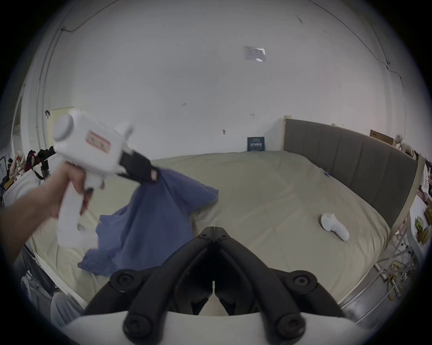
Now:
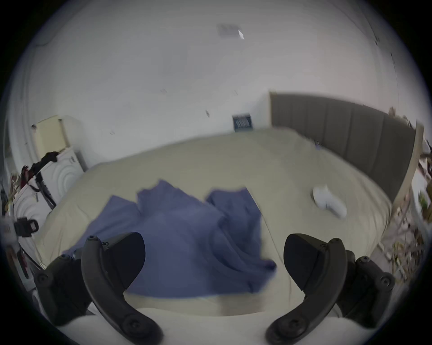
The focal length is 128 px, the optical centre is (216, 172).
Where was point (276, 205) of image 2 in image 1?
[287, 227]
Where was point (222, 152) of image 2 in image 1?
[236, 172]
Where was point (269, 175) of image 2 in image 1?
[282, 199]
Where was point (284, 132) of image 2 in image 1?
[295, 158]
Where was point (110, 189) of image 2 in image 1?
[121, 191]
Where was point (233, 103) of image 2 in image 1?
[249, 125]
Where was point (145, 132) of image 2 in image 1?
[161, 140]
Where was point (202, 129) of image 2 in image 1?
[216, 146]
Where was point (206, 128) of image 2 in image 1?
[220, 145]
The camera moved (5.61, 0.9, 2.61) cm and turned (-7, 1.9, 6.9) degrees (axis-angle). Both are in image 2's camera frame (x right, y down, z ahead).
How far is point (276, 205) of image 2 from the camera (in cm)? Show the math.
In image 1: (287, 227)
Lens distortion: too large to triangulate
Depth by eye ≈ 35.2 cm
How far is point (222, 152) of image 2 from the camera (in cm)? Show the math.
In image 1: (236, 172)
Lens distortion: small
Without the rotation = (236, 172) rotated by (7, -1.9, -6.9) degrees = (231, 154)
Shift in x = 231 - 222 = 9 px, too small to triangulate
Depth by eye ≈ 71.8 cm
